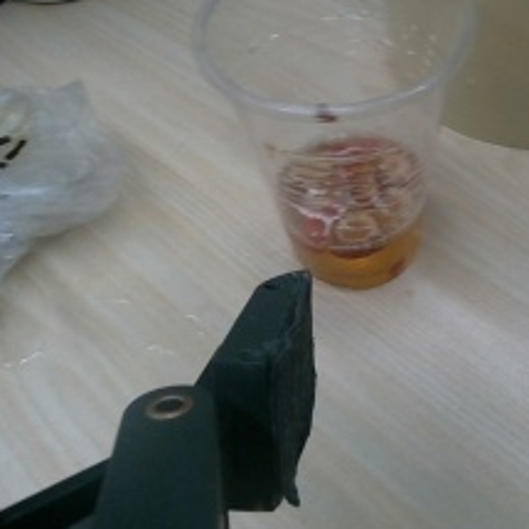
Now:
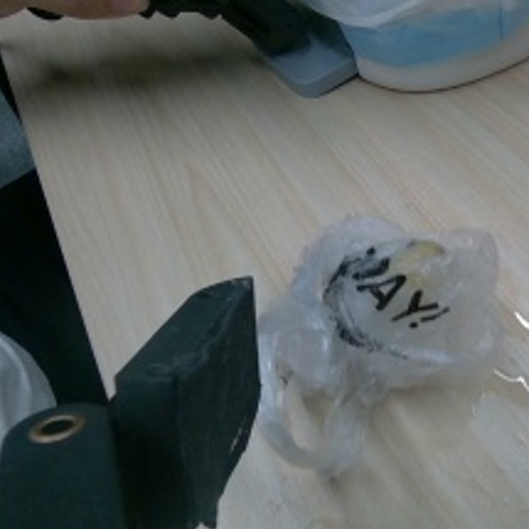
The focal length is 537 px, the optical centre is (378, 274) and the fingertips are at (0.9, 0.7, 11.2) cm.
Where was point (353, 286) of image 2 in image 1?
out of view
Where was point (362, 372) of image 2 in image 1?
out of view
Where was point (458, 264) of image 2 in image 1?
[31, 101]
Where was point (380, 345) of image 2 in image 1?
out of view
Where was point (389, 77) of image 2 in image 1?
out of view
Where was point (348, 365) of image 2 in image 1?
out of view
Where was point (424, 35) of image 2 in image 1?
out of view
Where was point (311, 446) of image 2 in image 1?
out of view
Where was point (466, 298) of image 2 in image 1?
[43, 129]
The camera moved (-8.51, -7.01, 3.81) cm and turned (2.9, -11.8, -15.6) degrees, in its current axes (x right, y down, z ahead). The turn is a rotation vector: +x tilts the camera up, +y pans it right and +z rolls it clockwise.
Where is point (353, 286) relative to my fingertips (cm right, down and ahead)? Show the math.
In image 1: out of view, so can't triangulate
Depth by eye ≈ 16.1 cm
Right of the camera = (x − centre x) × depth / focal length = (353 − 378) × 16.1 / 537 = -0.7 cm
Down from the camera = (y − centre y) × depth / focal length = (286 − 274) × 16.1 / 537 = 0.4 cm
From the fingertips = (right, down, depth) − fingertips = (-0.7, 0.4, 16.1) − (0.9, 0.7, 11.2) = (-1.6, -0.3, 4.9) cm
Is that point where the fingertips would close? no
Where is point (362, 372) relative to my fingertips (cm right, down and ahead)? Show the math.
In image 1: out of view, so can't triangulate
Depth by eye ≈ 17.1 cm
Right of the camera = (x − centre x) × depth / focal length = (362 − 378) × 17.1 / 537 = -0.5 cm
Down from the camera = (y − centre y) × depth / focal length = (372 − 274) × 17.1 / 537 = 3.1 cm
From the fingertips = (right, down, depth) − fingertips = (-0.5, 3.1, 17.1) − (0.9, 0.7, 11.2) = (-1.4, 2.4, 5.9) cm
Is that point where the fingertips would close? no
